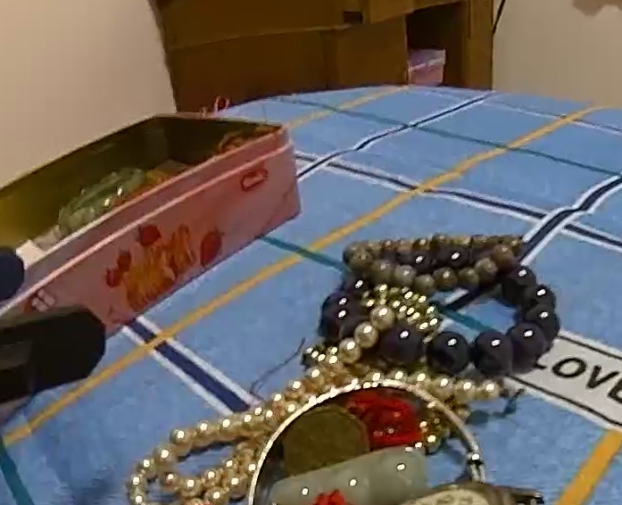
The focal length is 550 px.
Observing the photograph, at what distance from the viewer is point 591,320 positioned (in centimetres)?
17.2

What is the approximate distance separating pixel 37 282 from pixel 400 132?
0.835 ft

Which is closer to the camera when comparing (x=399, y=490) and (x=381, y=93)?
(x=399, y=490)

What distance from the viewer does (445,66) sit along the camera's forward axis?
1863 millimetres

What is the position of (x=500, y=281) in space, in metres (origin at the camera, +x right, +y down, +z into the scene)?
(0.071, 0.010, 0.197)

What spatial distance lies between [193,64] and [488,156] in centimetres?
130.5

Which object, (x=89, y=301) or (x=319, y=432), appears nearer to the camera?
(x=319, y=432)

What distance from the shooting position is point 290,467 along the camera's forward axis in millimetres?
136

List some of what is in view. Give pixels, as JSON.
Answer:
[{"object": "pearl strand", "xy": [213, 445]}]

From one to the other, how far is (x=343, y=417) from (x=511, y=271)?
93 millimetres

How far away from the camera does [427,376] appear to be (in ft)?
0.499

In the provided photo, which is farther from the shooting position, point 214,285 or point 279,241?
point 279,241

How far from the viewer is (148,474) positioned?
0.148 m

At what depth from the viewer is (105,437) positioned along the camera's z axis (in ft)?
0.551

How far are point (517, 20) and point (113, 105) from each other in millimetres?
1532

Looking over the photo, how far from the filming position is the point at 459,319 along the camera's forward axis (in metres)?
0.189

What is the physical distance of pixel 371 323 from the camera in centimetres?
17.1

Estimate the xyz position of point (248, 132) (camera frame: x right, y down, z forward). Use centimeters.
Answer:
(-3.6, -6.8, 30.1)
